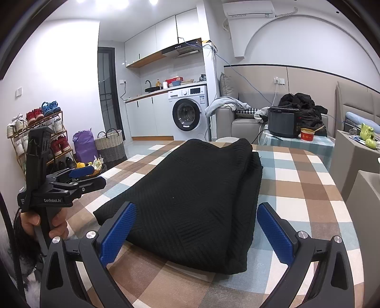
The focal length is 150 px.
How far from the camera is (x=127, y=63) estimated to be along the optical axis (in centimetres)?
251.0

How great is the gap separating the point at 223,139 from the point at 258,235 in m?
1.588

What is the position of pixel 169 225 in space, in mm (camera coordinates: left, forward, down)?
(37, 185, 87)

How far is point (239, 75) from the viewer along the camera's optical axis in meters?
2.115

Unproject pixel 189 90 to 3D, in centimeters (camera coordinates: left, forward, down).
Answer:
(10.7, 208.9, -113.9)

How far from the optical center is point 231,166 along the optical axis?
325 mm

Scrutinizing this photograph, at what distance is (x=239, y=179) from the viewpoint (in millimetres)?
271

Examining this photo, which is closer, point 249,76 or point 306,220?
point 306,220

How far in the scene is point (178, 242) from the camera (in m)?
0.158

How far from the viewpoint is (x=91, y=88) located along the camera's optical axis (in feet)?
4.856

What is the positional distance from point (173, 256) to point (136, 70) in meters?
4.010

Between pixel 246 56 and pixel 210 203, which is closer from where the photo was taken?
pixel 210 203

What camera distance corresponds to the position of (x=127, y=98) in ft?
9.907

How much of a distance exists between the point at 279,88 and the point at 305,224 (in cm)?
256.4

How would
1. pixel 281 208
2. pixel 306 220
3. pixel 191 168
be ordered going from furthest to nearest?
pixel 191 168 → pixel 281 208 → pixel 306 220

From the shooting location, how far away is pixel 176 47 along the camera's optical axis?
1.983m

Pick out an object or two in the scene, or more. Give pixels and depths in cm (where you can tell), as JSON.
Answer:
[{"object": "shoe rack", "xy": [39, 123]}, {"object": "tabletop", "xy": [301, 190], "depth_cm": 26.1}, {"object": "red bowl", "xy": [308, 134], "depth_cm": 84.1}, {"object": "black garment", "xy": [197, 194], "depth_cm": 25.1}, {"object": "black appliance", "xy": [284, 124], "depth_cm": 94.9}]

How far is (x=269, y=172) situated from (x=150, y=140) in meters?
2.951
